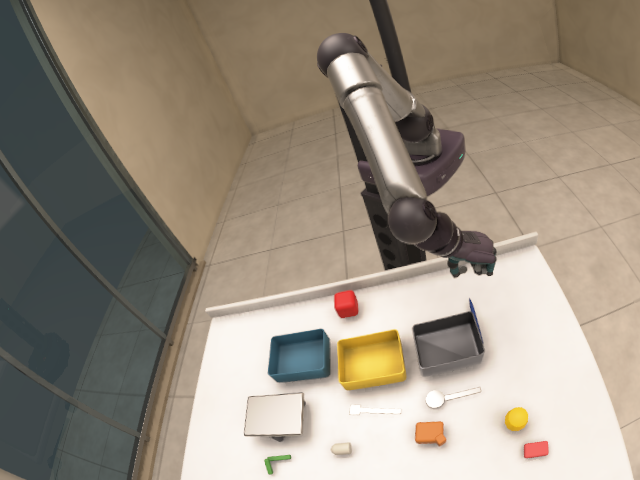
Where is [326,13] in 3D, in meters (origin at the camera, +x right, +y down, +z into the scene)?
(0.084, -2.938, 3.487)

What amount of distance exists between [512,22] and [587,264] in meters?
3.921

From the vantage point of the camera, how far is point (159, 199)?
7.715 feet

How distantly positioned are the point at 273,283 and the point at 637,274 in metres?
2.445

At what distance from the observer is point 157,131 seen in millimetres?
2459

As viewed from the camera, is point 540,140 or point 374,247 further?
point 540,140

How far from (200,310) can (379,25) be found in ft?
7.242

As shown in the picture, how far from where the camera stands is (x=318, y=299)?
0.886m

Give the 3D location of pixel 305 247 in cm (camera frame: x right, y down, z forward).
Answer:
(-10.9, 5.7, 243.9)

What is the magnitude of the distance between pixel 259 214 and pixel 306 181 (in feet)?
1.866

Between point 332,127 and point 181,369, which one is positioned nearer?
point 181,369

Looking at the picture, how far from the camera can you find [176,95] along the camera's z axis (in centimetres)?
283.5

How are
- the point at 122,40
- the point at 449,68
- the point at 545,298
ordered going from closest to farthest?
the point at 545,298 < the point at 122,40 < the point at 449,68

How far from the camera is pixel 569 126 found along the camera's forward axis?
241.6 cm

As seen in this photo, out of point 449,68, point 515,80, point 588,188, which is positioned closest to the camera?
point 588,188

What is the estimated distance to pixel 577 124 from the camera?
7.864 ft

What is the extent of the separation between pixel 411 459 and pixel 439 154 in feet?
2.522

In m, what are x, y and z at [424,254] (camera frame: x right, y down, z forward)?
(0.457, 0.063, 1.363)

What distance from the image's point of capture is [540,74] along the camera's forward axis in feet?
11.235

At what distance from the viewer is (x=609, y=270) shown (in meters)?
1.370

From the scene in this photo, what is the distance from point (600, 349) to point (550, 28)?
4.763 meters

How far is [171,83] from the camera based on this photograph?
276.8 cm

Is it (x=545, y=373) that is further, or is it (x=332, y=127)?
(x=332, y=127)
